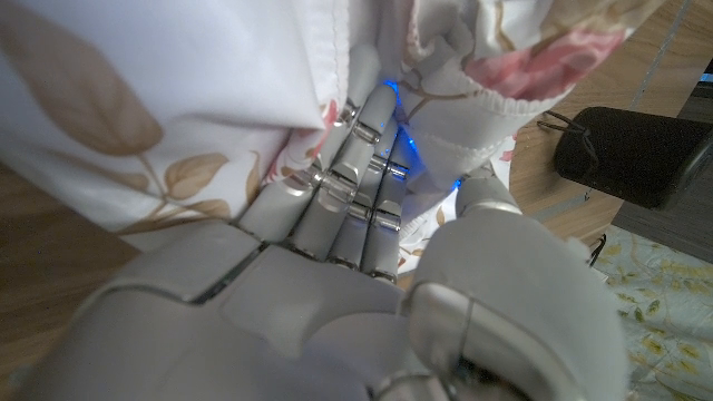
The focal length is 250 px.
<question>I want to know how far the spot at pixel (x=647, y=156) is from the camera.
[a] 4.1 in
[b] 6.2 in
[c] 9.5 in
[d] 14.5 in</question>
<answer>[c]</answer>
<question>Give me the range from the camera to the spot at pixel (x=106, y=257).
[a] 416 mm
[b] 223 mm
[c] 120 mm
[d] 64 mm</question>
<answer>[c]</answer>
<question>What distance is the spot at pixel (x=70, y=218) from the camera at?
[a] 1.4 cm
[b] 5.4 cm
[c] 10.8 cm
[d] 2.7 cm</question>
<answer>[c]</answer>
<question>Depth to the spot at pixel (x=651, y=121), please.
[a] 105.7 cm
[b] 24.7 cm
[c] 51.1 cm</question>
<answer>[b]</answer>
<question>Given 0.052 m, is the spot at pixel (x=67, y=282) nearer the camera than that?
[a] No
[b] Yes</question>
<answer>[a]</answer>
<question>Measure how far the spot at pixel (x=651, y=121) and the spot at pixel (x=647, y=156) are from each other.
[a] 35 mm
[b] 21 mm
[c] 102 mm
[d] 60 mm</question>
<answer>[a]</answer>
